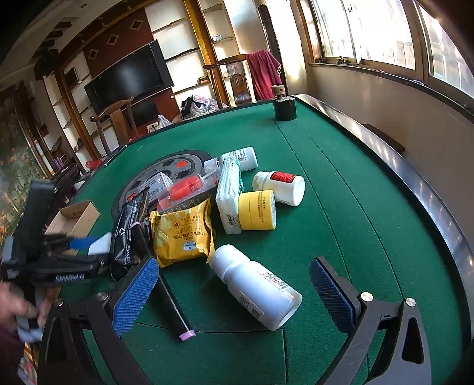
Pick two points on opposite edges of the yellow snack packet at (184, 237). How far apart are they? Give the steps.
Actual span ≈ 4.9 cm
Edges: (178, 211), (189, 259)
Span in the image = √((189 - 178)² + (259 - 211)²) = 49 px
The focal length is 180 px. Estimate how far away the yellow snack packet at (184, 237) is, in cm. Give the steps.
Distance from the camera = focal length × actual span / span in the image = 180 × 4.9 / 49 = 18.0 cm
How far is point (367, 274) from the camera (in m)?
0.122
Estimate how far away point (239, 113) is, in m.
0.542
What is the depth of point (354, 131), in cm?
29.0
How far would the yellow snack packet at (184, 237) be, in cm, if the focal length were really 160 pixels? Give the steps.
Distance from the camera = focal length × actual span / span in the image = 160 × 4.9 / 49 = 16.0 cm
